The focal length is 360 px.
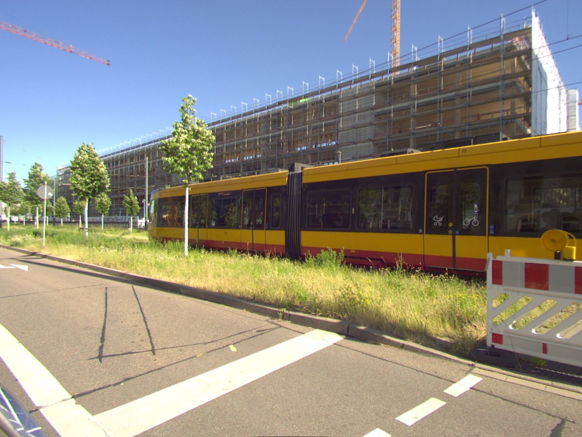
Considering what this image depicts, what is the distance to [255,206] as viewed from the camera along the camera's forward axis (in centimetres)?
1420

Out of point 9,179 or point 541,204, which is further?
point 9,179

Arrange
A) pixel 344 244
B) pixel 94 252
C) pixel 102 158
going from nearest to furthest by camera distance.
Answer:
pixel 344 244 → pixel 94 252 → pixel 102 158

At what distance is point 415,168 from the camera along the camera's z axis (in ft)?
31.2

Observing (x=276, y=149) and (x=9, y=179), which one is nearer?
(x=9, y=179)

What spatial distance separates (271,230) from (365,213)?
403 cm

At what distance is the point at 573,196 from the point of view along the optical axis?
23.6ft

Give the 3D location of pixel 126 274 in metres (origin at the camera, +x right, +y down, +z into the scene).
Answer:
(-4.00, 1.31, 8.86)

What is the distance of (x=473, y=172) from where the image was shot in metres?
8.49

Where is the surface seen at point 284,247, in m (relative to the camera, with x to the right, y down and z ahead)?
(-0.21, 1.00, 12.95)

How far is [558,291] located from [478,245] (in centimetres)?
172

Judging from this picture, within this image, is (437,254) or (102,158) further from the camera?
(102,158)

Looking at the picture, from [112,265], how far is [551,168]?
11.0 metres

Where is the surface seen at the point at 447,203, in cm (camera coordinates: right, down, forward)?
(383, -36, 887)

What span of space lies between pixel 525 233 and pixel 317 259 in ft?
16.1

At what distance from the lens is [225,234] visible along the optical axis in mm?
15526

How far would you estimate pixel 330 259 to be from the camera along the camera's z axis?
9.85 metres

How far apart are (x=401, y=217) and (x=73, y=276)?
848cm

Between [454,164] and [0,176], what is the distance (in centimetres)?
4359

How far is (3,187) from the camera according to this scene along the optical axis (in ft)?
106

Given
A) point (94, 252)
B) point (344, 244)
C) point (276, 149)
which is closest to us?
point (344, 244)

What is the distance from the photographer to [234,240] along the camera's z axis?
49.6 feet

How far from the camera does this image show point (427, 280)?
834 cm
